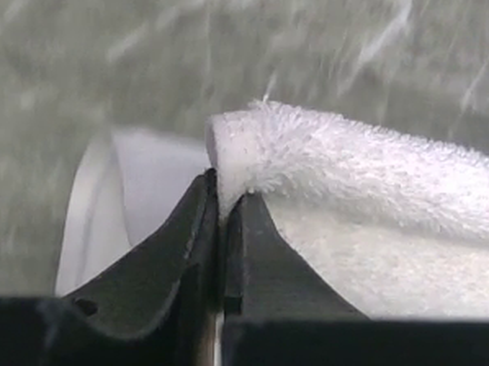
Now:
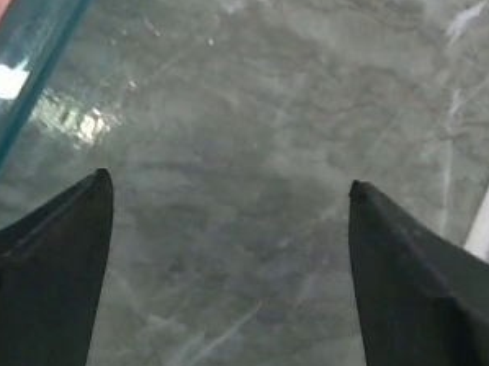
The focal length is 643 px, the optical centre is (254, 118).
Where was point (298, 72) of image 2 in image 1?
out of view
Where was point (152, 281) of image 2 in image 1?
out of view
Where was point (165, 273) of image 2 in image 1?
out of view
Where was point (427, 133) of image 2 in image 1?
out of view
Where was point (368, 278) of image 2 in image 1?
on the gripper
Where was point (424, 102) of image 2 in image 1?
out of view
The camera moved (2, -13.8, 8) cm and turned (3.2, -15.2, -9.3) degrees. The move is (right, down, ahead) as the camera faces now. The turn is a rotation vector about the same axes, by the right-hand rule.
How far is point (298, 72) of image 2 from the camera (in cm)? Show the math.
In image 1: out of view, so can't triangulate
Depth ~ 23.5 cm
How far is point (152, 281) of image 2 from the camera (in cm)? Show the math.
In image 1: out of view, so can't triangulate
Depth ~ 22.0 cm
